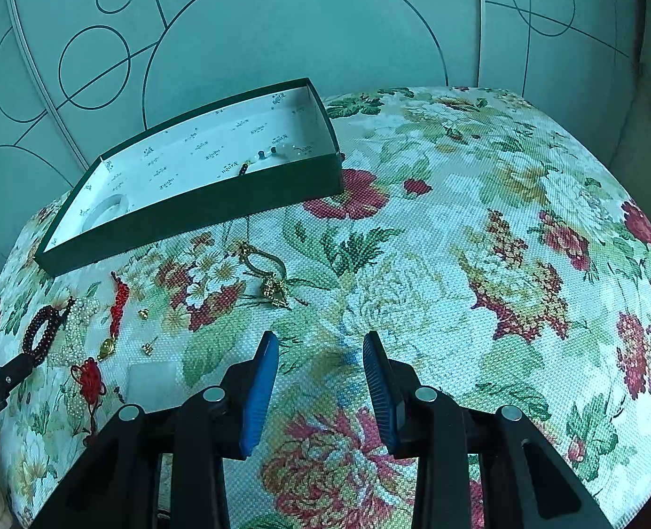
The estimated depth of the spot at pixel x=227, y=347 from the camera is 5.8 inches.
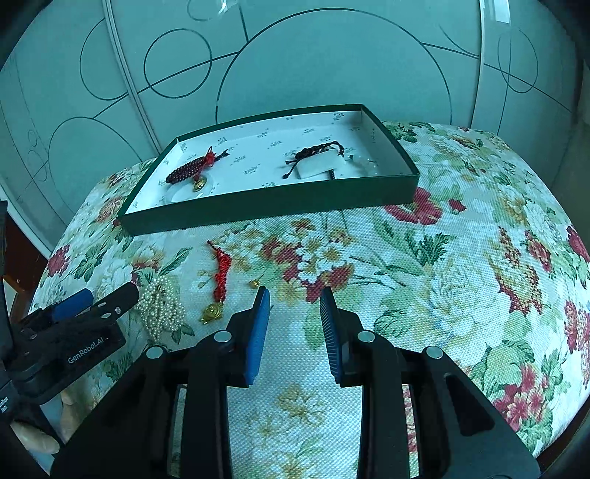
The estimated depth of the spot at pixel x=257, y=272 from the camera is 7.1 inches.
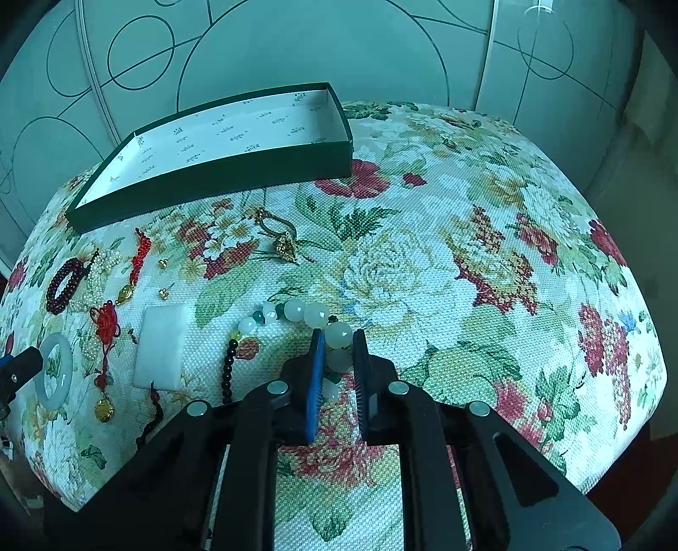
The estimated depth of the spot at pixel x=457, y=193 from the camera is 8.1 inches.
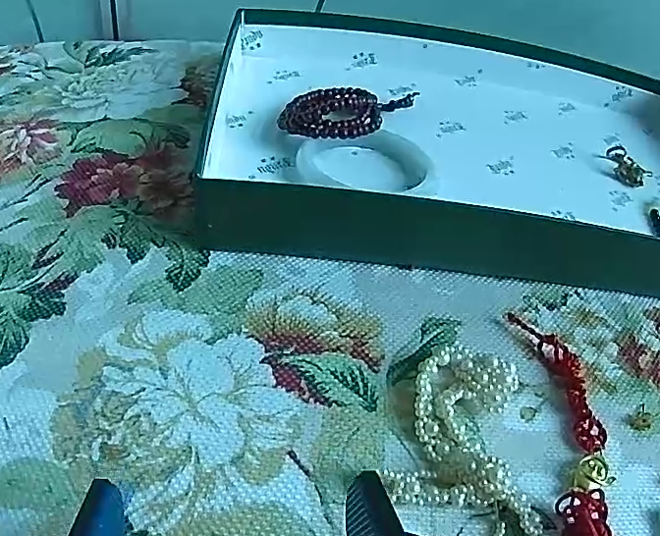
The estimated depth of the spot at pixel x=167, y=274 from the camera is 9.3 inches.
